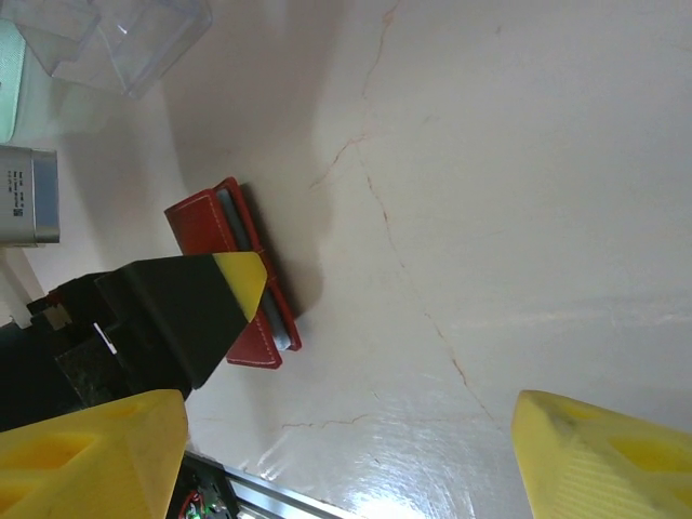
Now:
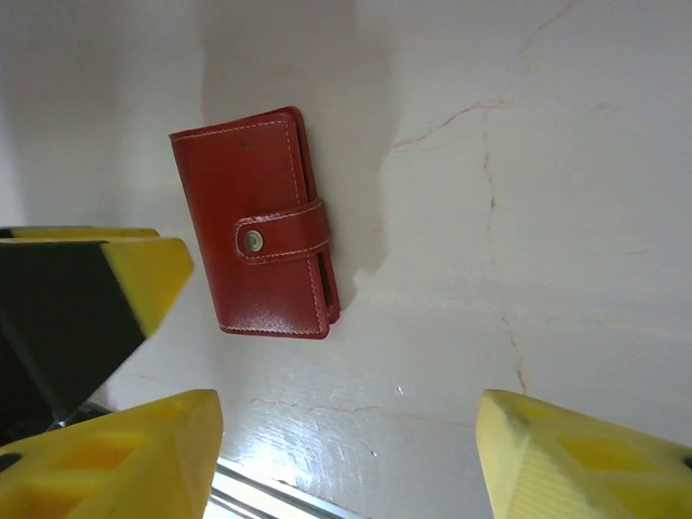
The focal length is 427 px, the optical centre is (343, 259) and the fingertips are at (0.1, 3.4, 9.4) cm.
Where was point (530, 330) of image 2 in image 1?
[449, 320]
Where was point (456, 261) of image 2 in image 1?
[377, 271]
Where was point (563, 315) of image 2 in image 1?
[468, 301]
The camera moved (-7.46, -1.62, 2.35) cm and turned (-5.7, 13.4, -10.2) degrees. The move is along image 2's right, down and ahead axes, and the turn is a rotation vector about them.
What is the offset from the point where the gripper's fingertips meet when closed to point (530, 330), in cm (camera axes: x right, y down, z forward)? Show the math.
Match in image 1: (449, 320)
Lens distortion: small
With the camera's turn undone = (449, 320) rotated by (5.7, -13.4, 10.2) degrees = (339, 284)
Parallax in x = 339 − 530 = -191 px
Pixels from centre = 339 − 343 = -4 px
Depth = (focal length × move right − pixels from centre × move ahead) ÷ parallax = (427 × (-7.46) − (-4) × 2.35) ÷ (-191) = (-3185.42 − (-9.4)) ÷ (-191) = -3176.02 ÷ (-191) = 16.6 cm
Right of the camera = (x − centre x) × depth ÷ focal length = (530 − 343) × 16.6 ÷ 427 = 7.3 cm
Down from the camera = (y − centre y) × depth ÷ focal length = (330 − 259) × 16.6 ÷ 427 = 2.8 cm
From the fingertips = (right, down, depth) − fingertips = (7.3, 2.8, 16.6) − (0.1, 3.4, 9.4) = (7.2, -0.6, 7.2) cm
Between the fingers? no
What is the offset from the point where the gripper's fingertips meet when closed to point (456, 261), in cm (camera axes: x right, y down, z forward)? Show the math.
Match in image 1: (377, 271)
Lens distortion: small
With the camera's turn undone = (377, 271) rotated by (5.7, -13.4, 10.2) degrees = (278, 225)
Parallax in x = 278 − 456 = -178 px
Pixels from centre = 278 − 343 = -65 px
Depth = (focal length × move right − pixels from centre × move ahead) ÷ parallax = (427 × (-7.46) − (-65) × 2.35) ÷ (-178) = (-3185.42 − (-152.75)) ÷ (-178) = -3032.67 ÷ (-178) = 17.0 cm
Right of the camera = (x − centre x) × depth ÷ focal length = (456 − 343) × 17.0 ÷ 427 = 4.5 cm
Down from the camera = (y − centre y) × depth ÷ focal length = (261 − 259) × 17.0 ÷ 427 = 0.1 cm
From the fingertips = (right, down, depth) − fingertips = (4.5, 0.1, 17.0) − (0.1, 3.4, 9.4) = (4.4, -3.3, 7.6) cm
Between the fingers? no
